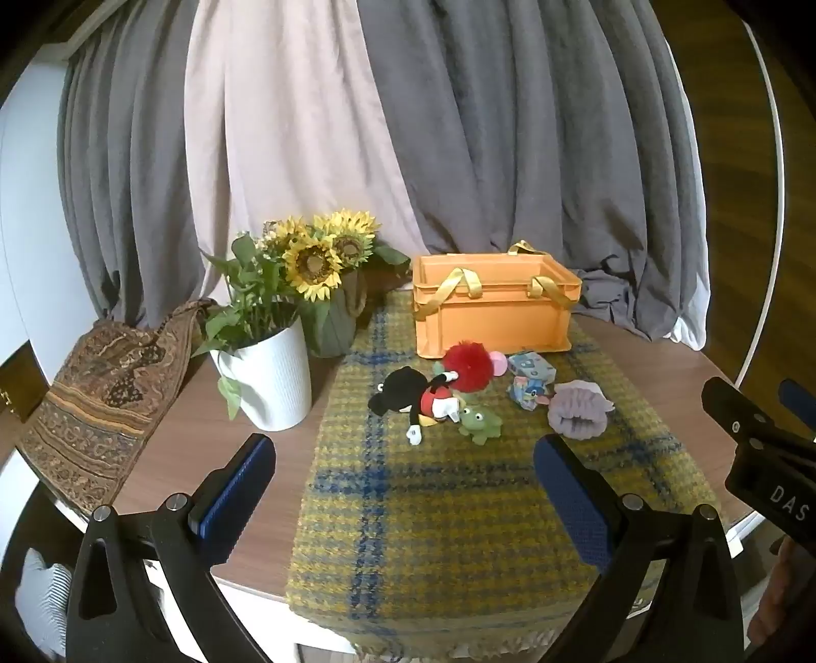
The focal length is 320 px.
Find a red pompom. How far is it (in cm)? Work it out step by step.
Pixel: (465, 367)
Opposite edges: (460, 342), (477, 390)
Apparent span = √((477 - 460)² + (390 - 342)²) = 51 px
Real span ≈ 7.4 cm
Distance = focal length · real span / apparent span = 320 · 7.4 / 51 = 46.4 cm
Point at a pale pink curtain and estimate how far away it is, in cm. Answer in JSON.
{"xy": [286, 128], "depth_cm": 48.0}
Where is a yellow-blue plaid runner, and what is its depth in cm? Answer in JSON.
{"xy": [449, 510], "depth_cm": 29.6}
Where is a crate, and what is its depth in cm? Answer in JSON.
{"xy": [492, 311], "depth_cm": 49.9}
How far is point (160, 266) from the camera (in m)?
0.595
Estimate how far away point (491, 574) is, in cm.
22.6
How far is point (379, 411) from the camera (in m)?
0.429
